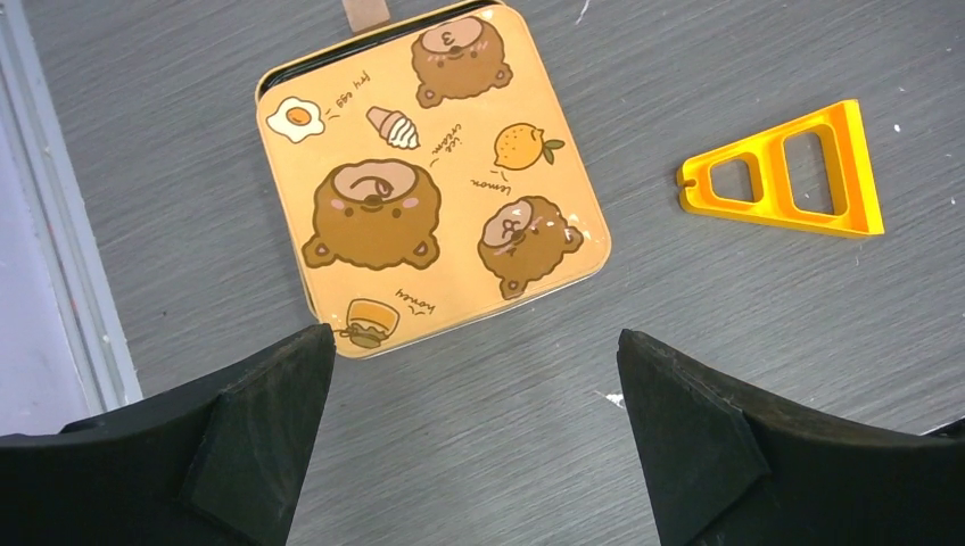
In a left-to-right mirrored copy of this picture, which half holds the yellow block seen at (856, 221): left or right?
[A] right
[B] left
B
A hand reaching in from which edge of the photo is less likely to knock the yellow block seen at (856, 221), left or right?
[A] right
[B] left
B
